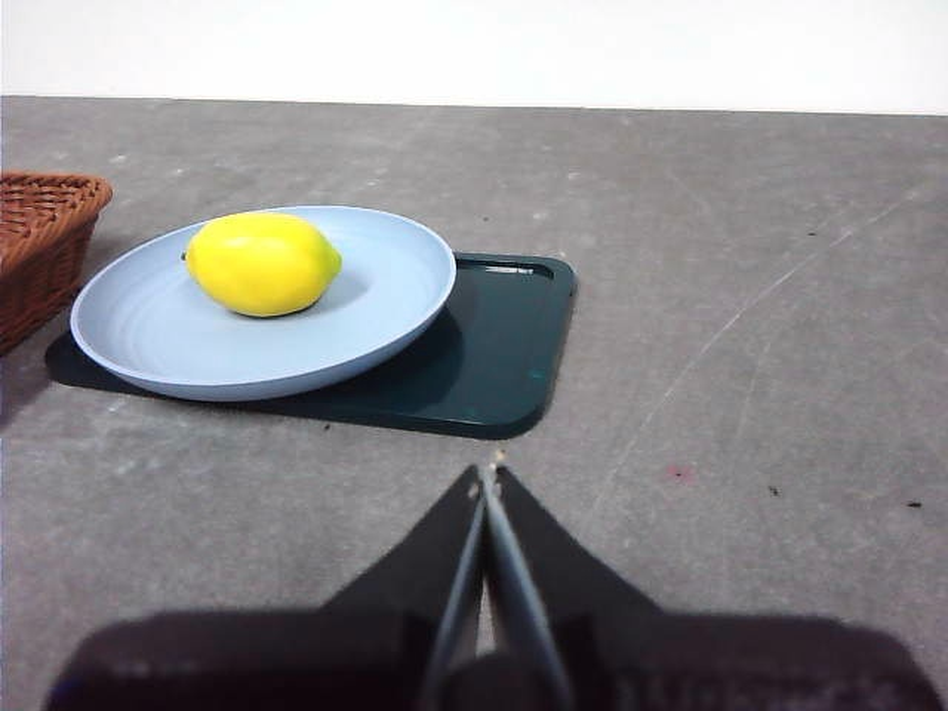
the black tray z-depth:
33.0 cm
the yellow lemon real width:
6.3 cm
